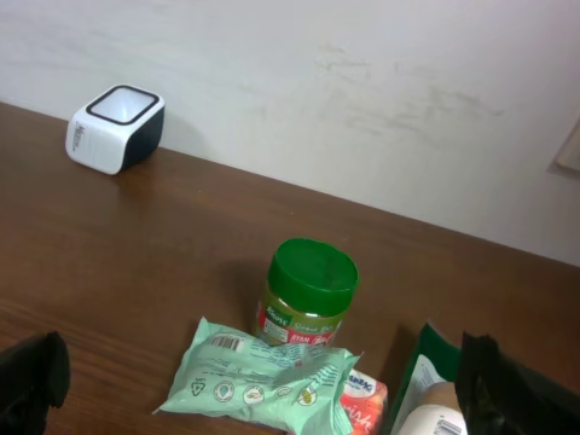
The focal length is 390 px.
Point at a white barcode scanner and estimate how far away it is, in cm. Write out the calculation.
Pixel: (116, 126)
Opposite edges: (75, 115), (159, 143)
Size in the image = sqrt((159 - 75)^2 + (143 - 115)^2) = 89 px
Physical size ≈ 12.0 cm
Depth = focal length * physical size / size in the image = 390 * 12.0 / 89 = 52.6 cm
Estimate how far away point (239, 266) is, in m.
0.413
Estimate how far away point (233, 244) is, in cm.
44.4
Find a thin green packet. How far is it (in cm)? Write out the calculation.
Pixel: (256, 382)
Opposite edges: (182, 365), (342, 391)
Size in the image = sqrt((342 - 182)^2 + (391 - 365)^2) = 162 px
Physical size ≈ 10.7 cm
Depth = focal length * physical size / size in the image = 390 * 10.7 / 162 = 25.8 cm
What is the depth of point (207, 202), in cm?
51.6
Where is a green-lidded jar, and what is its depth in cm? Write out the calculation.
Pixel: (312, 271)
Opposite edges: (291, 342), (324, 243)
Size in the image = sqrt((324 - 291)^2 + (342 - 243)^2) = 104 px
Physical size ≈ 8.0 cm
Depth = focal length * physical size / size in the image = 390 * 8.0 / 104 = 30.0 cm
